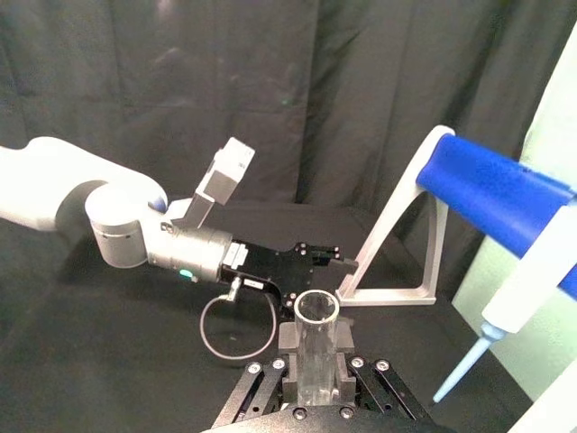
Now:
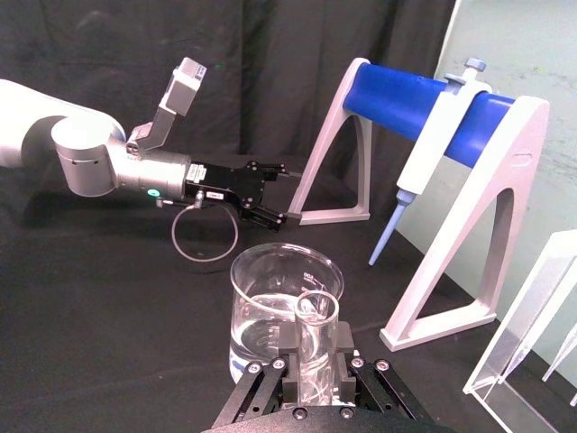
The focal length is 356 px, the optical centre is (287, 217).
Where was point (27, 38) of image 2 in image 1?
[100, 80]
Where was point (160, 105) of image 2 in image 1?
[197, 192]
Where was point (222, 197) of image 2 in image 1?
[261, 286]
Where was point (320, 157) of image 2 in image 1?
[383, 235]
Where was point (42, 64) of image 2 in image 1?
[110, 105]
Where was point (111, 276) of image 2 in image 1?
[131, 359]
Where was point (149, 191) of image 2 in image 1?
[181, 271]
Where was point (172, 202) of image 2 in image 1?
[207, 282]
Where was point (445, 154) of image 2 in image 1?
[559, 286]
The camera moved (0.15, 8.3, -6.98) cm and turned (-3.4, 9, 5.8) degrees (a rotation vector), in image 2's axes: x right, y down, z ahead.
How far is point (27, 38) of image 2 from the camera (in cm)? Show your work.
In image 1: (100, 80)
Lens distortion: small
With the camera's turn undone = (100, 80) rotated by (3.4, -9, -5.8) degrees = (-1, 64)
Parallax in x = -1 - 27 = -28 px
Pixels from centre = -1 - 287 = -288 px
Depth = (focal length * move right - pixels from centre * move ahead) / parallax = (356 * 0.15 - (-288) * (-6.98)) / (-28) = (53.4 - 2010.24) / (-28) = -1956.84 / (-28) = 69.9 cm
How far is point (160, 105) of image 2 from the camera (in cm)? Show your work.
In image 1: (197, 192)
Lens distortion: small
With the camera's turn undone = (197, 192) rotated by (3.4, -9, -5.8) degrees = (131, 181)
Parallax in y = 181 - 105 = 76 px
Pixels from centre = 181 - 217 = -36 px
Depth = (focal length * move down - pixels from centre * move ahead) / parallax = (356 * 8.3 - (-36) * (-6.98)) / 76 = (2954.8 - 251.28) / 76 = 2703.52 / 76 = 35.6 cm
